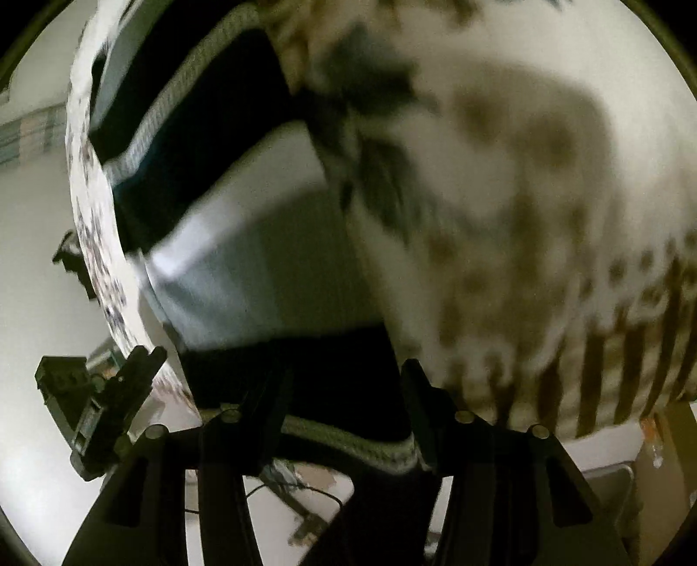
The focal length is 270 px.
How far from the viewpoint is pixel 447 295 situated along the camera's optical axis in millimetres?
125

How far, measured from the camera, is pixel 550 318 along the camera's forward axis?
0.344ft

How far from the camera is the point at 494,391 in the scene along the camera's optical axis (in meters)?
0.135

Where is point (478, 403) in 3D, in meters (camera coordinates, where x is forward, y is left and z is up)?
(0.143, -0.081, -0.068)

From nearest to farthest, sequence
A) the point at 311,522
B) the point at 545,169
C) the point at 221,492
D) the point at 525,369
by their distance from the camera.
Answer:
the point at 221,492, the point at 545,169, the point at 525,369, the point at 311,522

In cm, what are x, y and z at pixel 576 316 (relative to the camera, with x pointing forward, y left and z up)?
(9.7, -11.3, -1.1)

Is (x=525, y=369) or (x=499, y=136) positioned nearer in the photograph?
(x=499, y=136)

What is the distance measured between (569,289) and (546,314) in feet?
0.057

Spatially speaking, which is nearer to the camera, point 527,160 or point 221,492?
point 221,492

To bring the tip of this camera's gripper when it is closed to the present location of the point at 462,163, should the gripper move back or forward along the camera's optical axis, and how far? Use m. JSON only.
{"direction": "back", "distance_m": 0.035}

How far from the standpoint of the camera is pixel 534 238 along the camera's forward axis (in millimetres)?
95

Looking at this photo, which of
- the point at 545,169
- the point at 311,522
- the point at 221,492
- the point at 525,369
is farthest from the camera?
the point at 311,522

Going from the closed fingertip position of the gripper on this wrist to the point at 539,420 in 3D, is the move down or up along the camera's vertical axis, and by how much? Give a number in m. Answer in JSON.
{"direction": "down", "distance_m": 0.046}

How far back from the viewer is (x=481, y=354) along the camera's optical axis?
0.426 ft

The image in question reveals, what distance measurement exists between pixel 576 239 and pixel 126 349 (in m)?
0.742

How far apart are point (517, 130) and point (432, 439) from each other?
11.8 cm

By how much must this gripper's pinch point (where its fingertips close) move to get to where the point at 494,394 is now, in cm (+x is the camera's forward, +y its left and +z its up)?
(0.7, -8.6, -2.4)

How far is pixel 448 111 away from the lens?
0.085 m

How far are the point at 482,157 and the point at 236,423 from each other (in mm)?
133

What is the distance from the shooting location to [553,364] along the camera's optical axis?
0.112 metres

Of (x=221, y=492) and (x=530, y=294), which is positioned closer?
(x=221, y=492)

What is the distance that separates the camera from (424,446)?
0.076m

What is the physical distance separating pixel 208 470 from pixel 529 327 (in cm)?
14.3

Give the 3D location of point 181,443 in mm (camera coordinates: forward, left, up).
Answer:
(64, 53, -48)

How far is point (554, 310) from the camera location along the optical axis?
10.2 cm

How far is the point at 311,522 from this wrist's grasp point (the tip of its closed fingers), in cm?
323.0
